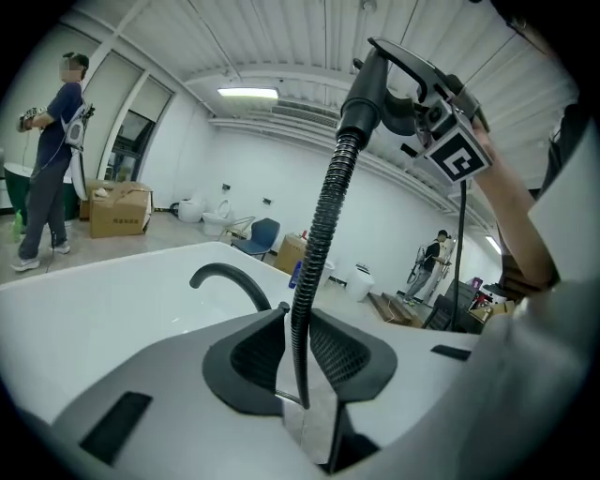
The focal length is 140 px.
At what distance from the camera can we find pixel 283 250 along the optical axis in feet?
7.29

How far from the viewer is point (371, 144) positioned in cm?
224.0

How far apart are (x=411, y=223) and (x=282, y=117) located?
3.36 metres

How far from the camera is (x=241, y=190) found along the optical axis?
9.996ft

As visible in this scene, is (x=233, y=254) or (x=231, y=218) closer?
(x=233, y=254)

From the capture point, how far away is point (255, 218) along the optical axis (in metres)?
3.07

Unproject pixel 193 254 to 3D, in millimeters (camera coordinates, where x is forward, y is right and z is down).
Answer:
(826, -681, 93)

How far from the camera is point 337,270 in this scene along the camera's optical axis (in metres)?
2.92

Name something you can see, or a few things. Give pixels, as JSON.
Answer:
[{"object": "hose", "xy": [324, 215]}]

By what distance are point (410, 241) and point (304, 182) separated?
265.1 cm

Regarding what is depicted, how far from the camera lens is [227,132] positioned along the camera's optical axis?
291.7 cm

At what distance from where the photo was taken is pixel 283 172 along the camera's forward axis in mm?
2851

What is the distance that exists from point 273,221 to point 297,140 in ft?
6.75

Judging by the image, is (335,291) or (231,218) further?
(231,218)

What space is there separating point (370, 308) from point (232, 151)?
4.53 meters

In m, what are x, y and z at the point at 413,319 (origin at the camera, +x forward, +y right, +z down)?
(1.794, 2.003, 1.332)

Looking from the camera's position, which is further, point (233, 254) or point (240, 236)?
point (240, 236)

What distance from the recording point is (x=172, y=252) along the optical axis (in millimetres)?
673
